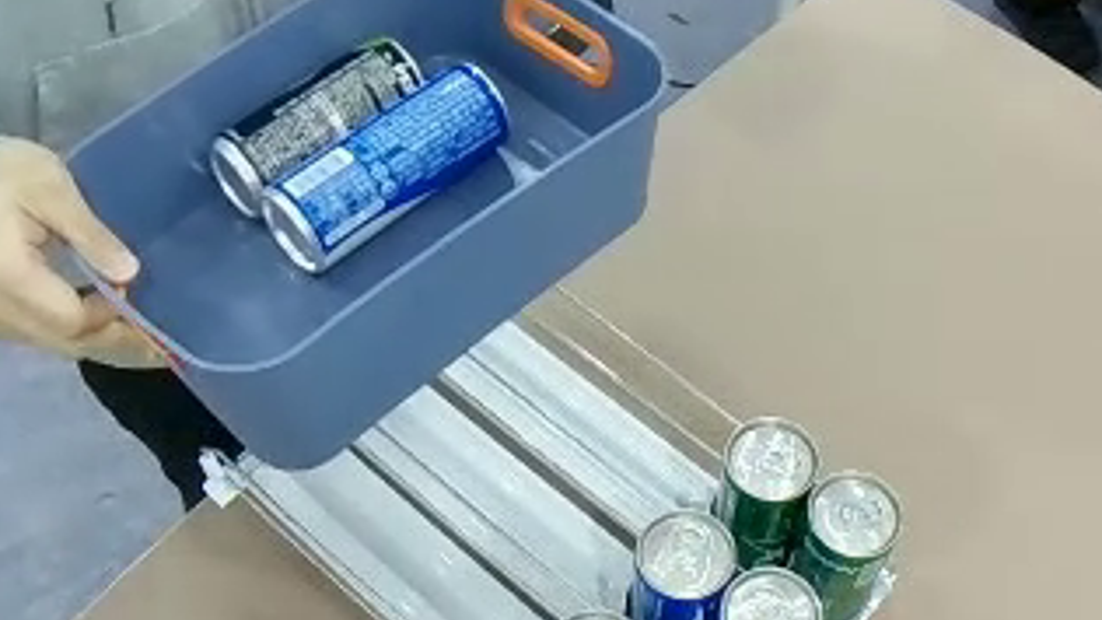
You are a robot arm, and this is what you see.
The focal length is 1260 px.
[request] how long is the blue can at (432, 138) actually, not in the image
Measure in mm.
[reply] My estimate is 143 mm.
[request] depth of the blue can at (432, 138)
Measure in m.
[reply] Roughly 0.637 m.
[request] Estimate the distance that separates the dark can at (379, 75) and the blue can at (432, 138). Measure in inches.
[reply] It comes to 2.2 in.
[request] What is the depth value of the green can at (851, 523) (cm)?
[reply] It's roughly 66.4 cm from the lens.
